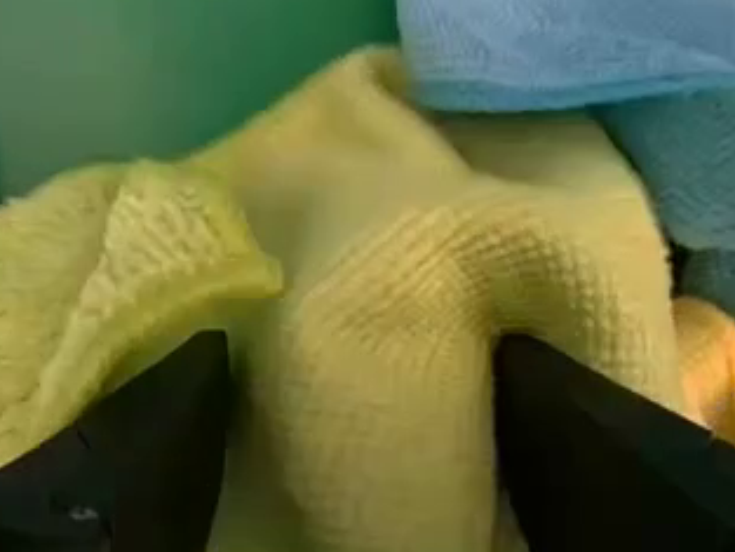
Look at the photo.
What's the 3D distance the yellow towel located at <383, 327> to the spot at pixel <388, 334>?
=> The 3D distance between the yellow towel located at <383, 327> and the spot at pixel <388, 334> comes to 0.1 cm.
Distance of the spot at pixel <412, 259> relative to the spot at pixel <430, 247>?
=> Taking depth into account, the spot at pixel <430, 247> and the spot at pixel <412, 259> are 0.3 cm apart.
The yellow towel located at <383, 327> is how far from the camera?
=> The yellow towel located at <383, 327> is at a depth of 9.9 cm.
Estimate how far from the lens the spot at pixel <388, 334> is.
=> The depth of the spot at pixel <388, 334> is 9.9 cm.
